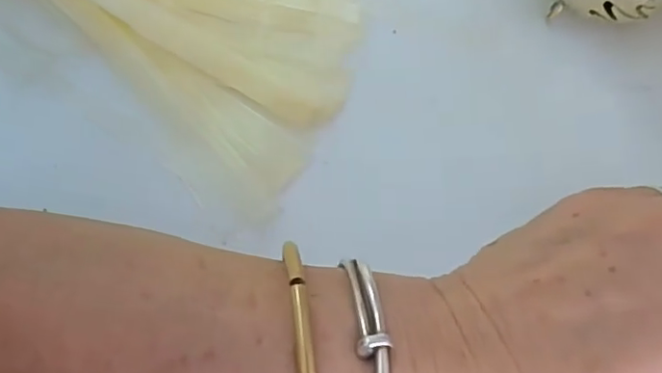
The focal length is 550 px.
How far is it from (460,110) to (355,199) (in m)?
0.059

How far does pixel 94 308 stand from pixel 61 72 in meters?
0.132

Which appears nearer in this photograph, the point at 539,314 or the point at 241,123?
the point at 539,314

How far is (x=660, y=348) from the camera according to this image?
13.0cm

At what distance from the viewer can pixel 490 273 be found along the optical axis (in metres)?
0.152

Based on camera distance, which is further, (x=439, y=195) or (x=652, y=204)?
(x=439, y=195)

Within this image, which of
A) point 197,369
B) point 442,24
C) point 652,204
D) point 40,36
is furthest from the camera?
point 442,24

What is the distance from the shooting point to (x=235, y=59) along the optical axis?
0.722 feet

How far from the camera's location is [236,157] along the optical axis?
0.670 feet

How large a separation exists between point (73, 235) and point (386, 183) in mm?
121

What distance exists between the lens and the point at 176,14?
0.221 metres

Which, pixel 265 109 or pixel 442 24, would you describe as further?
pixel 442 24

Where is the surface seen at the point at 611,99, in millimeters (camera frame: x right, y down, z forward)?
(108, -36, 236)

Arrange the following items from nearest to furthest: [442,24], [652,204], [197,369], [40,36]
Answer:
[197,369]
[652,204]
[40,36]
[442,24]

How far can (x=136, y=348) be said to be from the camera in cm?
12.3

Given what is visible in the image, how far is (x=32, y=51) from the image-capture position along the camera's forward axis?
20.9 centimetres

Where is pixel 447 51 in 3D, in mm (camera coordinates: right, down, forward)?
(48, -58, 238)

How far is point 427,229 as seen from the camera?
21.8cm

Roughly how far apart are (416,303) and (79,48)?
0.166 metres

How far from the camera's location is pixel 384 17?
23.4cm

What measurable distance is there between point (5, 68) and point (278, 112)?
0.118 metres

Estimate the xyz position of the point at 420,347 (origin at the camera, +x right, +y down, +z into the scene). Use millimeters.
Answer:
(20, 37, 138)
